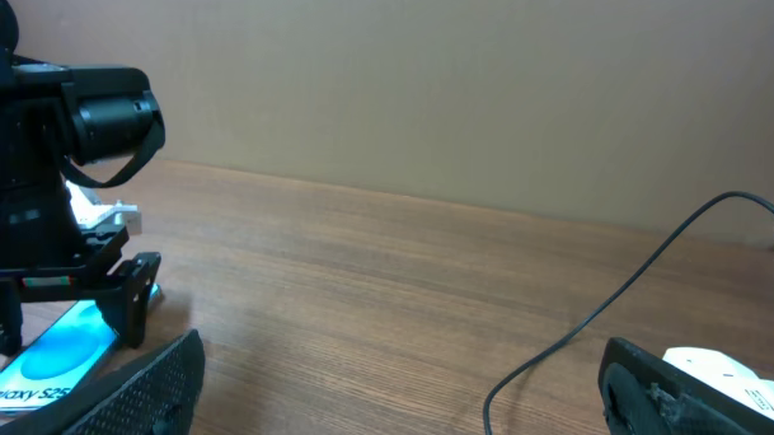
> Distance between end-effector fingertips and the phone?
About 346 millimeters.
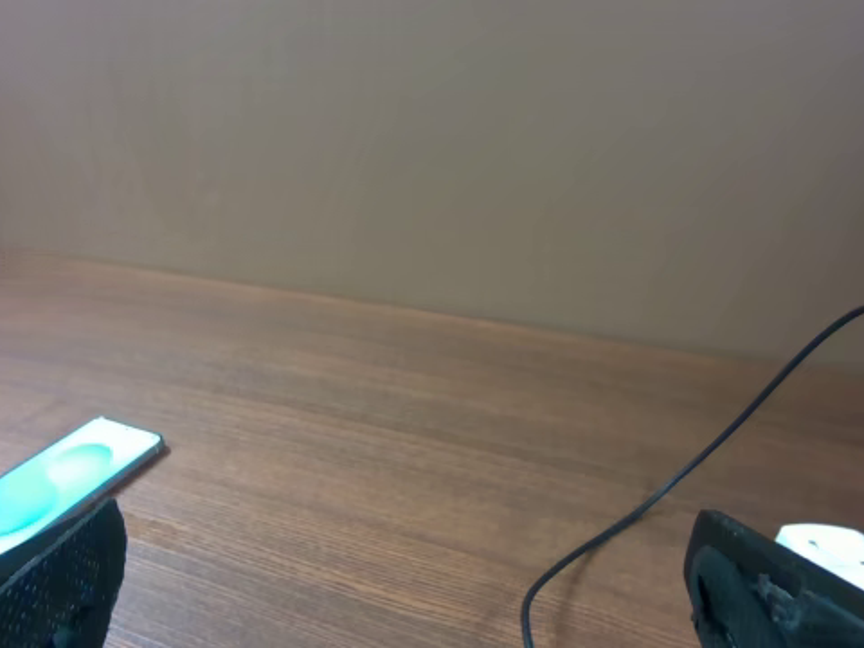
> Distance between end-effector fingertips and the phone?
About 357 millimeters.
